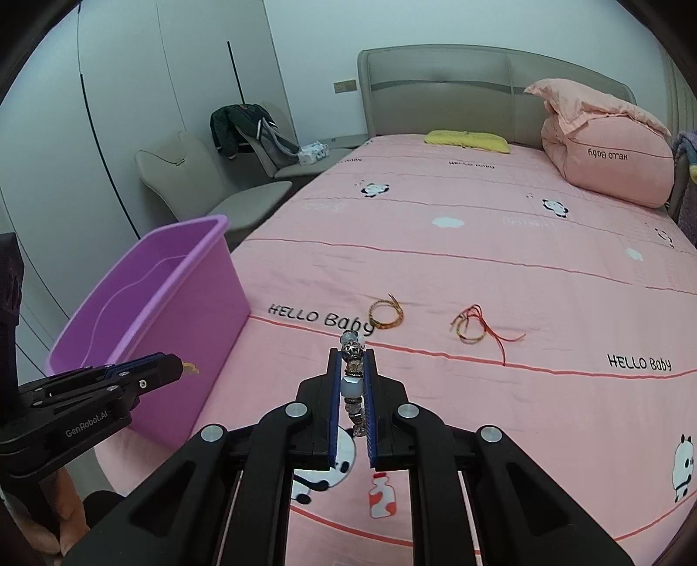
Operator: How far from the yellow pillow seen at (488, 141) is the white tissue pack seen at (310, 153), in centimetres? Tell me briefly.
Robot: Close to 95.4 centimeters.
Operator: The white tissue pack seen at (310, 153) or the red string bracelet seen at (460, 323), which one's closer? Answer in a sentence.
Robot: The red string bracelet is closer to the camera.
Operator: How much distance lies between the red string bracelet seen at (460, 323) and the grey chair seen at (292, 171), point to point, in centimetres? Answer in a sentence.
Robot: It's about 126.5 centimeters.
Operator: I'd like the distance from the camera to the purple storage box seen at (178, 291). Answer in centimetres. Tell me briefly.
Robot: 28.4 centimeters, roughly.
